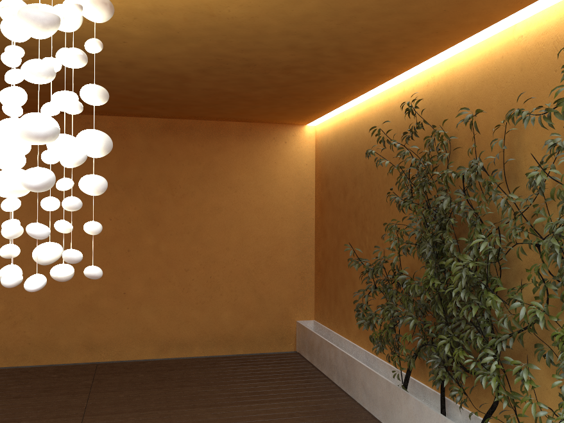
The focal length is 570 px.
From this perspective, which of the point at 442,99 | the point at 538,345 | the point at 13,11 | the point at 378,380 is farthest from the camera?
the point at 378,380

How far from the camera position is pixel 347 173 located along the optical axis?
645 cm

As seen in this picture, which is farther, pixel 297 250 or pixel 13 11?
pixel 297 250

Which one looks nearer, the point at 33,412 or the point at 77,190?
the point at 33,412

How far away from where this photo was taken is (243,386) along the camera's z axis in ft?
19.4

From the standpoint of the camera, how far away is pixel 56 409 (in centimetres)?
518

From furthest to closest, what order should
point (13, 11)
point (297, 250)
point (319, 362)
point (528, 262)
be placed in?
point (297, 250)
point (319, 362)
point (528, 262)
point (13, 11)

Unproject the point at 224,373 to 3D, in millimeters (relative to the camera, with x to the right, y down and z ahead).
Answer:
(-650, 1820, 6406)

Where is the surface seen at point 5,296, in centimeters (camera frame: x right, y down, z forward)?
(-324, 99, 666)

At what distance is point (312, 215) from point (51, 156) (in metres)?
5.41

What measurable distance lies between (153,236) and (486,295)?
15.8 ft

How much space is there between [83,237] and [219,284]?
5.79 feet

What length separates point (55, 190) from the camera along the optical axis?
6.81 m

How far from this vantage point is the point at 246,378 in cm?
621

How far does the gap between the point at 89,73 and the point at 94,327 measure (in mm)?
3342

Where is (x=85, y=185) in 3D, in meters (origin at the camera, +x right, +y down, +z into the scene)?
(-0.84, -0.11, 2.42)

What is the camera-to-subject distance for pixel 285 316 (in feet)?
24.6

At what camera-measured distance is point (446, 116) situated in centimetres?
440

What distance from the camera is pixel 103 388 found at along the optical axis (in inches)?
229

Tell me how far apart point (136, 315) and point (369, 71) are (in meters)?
4.18

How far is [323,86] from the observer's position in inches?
211

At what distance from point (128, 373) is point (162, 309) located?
98 centimetres

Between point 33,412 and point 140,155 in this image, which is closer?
point 33,412
